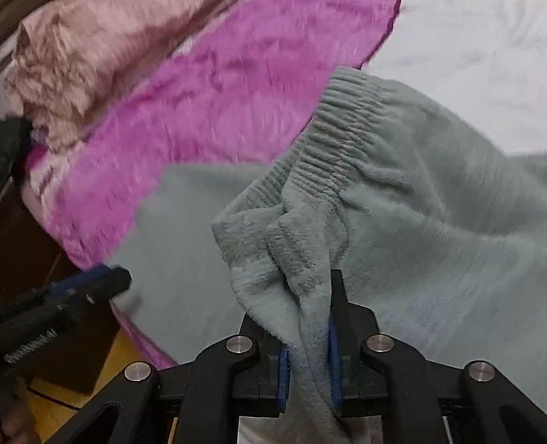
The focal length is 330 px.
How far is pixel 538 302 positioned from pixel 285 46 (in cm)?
41.0

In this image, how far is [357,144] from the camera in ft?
0.42

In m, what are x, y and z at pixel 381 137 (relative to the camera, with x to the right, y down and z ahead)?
(0.044, -0.034, 0.127)

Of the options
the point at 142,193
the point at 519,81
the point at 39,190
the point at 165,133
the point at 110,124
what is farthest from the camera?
the point at 39,190

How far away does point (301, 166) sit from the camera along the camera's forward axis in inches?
5.18

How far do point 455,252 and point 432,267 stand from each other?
0.045 ft

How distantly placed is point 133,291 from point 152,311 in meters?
0.03

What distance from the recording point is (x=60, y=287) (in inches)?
7.86

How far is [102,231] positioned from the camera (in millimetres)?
304

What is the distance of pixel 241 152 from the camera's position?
0.28 metres

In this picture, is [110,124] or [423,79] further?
[110,124]

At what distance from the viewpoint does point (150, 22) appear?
511mm

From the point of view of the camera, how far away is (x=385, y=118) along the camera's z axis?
12.8 cm

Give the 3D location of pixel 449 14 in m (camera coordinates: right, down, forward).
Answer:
(0.204, -0.245, 0.291)

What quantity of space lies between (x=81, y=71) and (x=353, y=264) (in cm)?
59.9

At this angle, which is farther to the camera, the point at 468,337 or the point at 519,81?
the point at 519,81

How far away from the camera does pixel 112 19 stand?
1.577ft

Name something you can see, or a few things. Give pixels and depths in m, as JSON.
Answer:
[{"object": "ribbed waistband", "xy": [346, 126], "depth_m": 0.129}]
